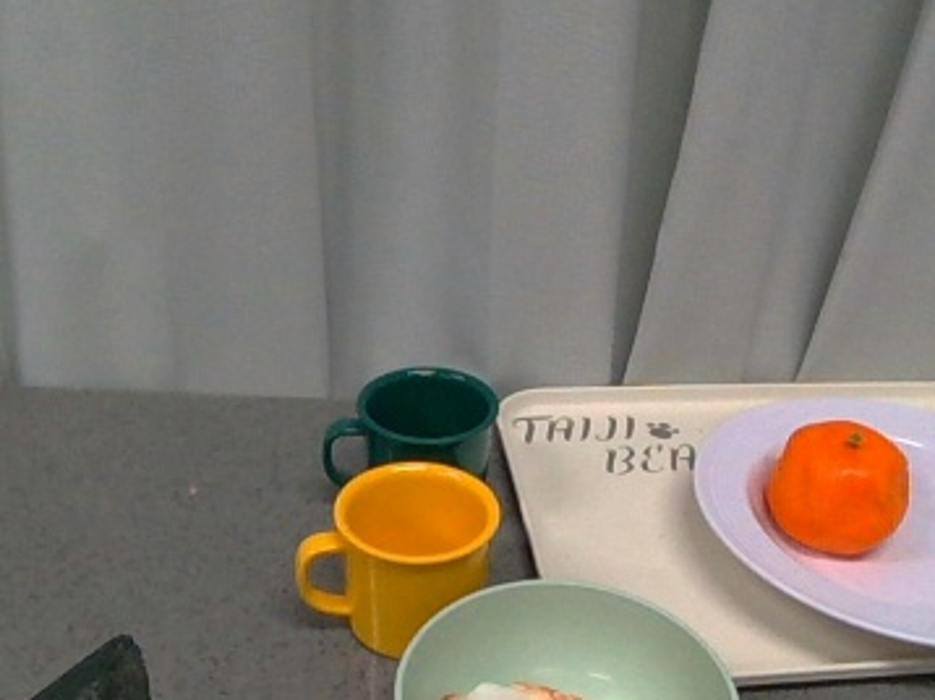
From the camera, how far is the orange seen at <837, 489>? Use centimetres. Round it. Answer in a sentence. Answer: Measured from the camera, the orange seen at <837, 489> is 54 centimetres away.
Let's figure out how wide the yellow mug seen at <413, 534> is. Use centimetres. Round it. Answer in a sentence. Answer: From the image, the width of the yellow mug seen at <413, 534> is estimated at 7 centimetres.
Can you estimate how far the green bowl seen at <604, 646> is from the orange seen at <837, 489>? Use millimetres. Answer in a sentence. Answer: Measured in 3D, the distance from the orange seen at <837, 489> to the green bowl seen at <604, 646> is 169 millimetres.
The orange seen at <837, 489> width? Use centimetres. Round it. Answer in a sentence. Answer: The real-world width of the orange seen at <837, 489> is close to 7 centimetres.
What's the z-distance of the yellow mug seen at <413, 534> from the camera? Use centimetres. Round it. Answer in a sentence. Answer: The distance between the lens and the yellow mug seen at <413, 534> is 51 centimetres.
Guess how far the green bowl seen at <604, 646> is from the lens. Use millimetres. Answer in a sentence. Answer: Seen from the camera, the green bowl seen at <604, 646> lies at a depth of 458 millimetres.
